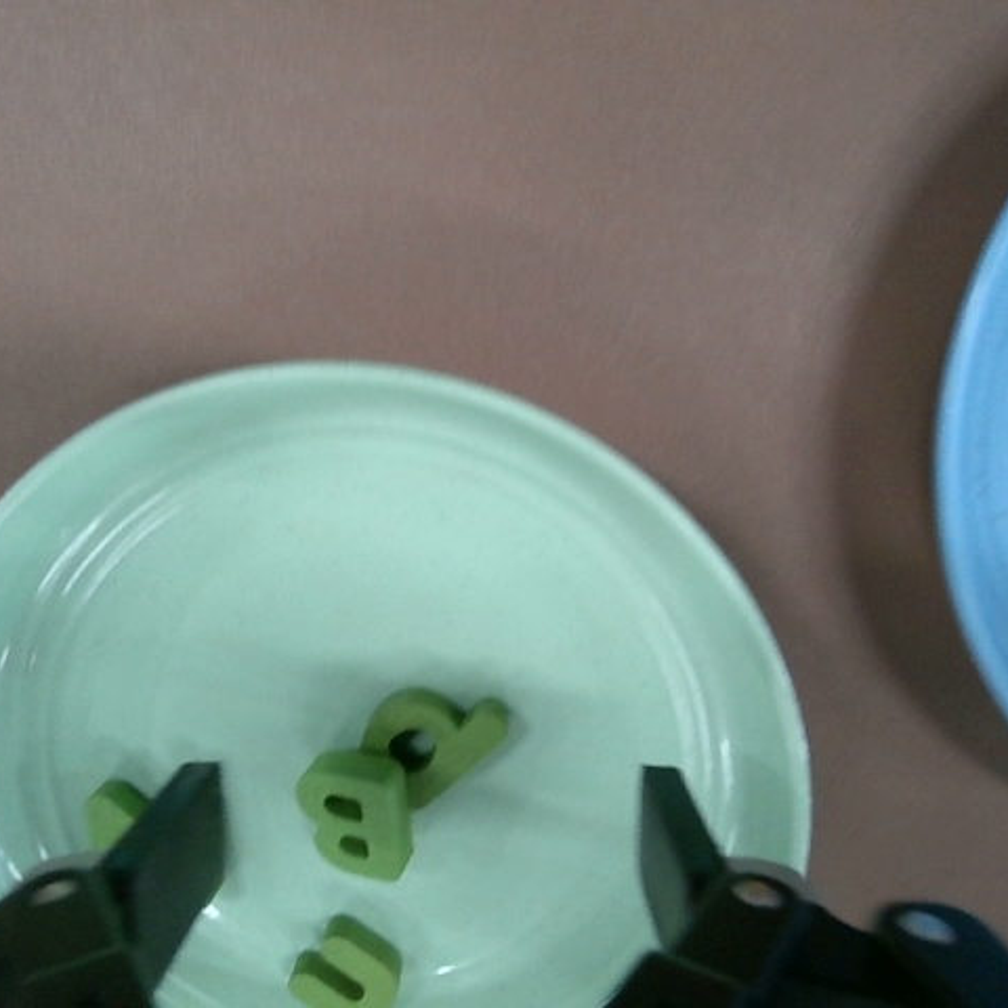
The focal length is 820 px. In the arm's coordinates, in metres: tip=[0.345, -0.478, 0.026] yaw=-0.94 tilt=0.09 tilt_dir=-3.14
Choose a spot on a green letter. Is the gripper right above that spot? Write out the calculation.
Green letter: at (351, 792)
Going straight down, the gripper lands at: (443, 761)
Offset right in the picture ≈ -0.020 m
Offset up in the picture ≈ -0.004 m
Picture right, in the arm's axes = (cos(yaw), sin(yaw)) = (cos(-0.94), sin(-0.94)) = (0.590, -0.808)
Picture up, in the arm's axes = (-sin(yaw), cos(yaw)) = (0.808, 0.590)
Move = offset right * picture right + offset up * picture up = -0.020 * (0.590, -0.808) + (-0.004) * (0.808, 0.590) = (-0.015, 0.014) m
Goal = tip + move = (0.345, -0.478) + (-0.015, 0.014) = (0.330, -0.464) m
Distance to move = sqrt((-0.015)^2 + 0.014^2) = 0.021 m
Lined up (within 0.02 m)? 0.021 >= 0.02, so no
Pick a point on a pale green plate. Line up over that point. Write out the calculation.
Pale green plate: at (271, 547)
Going straight down, the gripper lands at: (443, 761)
Offset right in the picture ≈ -0.039 m
Offset up in the picture ≈ 0.051 m
Picture right, in the arm's axes = (cos(yaw), sin(yaw)) = (cos(-0.94), sin(-0.94)) = (0.590, -0.808)
Picture up, in the arm's axes = (-sin(yaw), cos(yaw)) = (0.808, 0.590)
Move = offset right * picture right + offset up * picture up = -0.039 * (0.590, -0.808) + 0.051 * (0.808, 0.590) = (0.018, 0.062) m
Goal = tip + move = (0.345, -0.478) + (0.018, 0.062) = (0.363, -0.416) m
Distance to move = sqrt(0.018^2 + 0.062^2) = 0.065 m
Lined up to begin with (within 0.02 m)? 0.065 >= 0.02, so no
